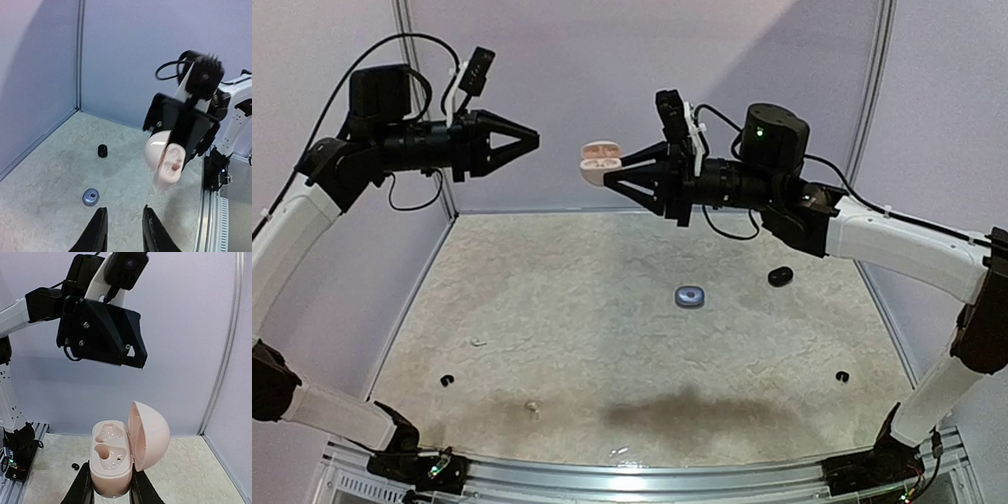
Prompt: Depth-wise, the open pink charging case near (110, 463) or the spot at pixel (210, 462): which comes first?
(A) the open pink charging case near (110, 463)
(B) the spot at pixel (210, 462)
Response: (A) the open pink charging case near (110, 463)

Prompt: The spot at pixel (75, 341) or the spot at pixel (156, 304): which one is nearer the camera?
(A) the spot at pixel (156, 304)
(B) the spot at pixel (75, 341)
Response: (B) the spot at pixel (75, 341)

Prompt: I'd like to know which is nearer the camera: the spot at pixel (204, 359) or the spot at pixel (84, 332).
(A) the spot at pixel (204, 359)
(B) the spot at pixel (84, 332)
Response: (B) the spot at pixel (84, 332)

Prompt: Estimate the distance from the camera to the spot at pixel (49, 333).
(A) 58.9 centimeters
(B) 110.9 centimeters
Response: (A) 58.9 centimeters

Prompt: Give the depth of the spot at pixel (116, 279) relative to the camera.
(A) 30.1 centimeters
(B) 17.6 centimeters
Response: (B) 17.6 centimeters

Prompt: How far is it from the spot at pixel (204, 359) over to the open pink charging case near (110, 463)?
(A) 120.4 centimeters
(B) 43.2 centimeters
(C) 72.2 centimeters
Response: (C) 72.2 centimeters

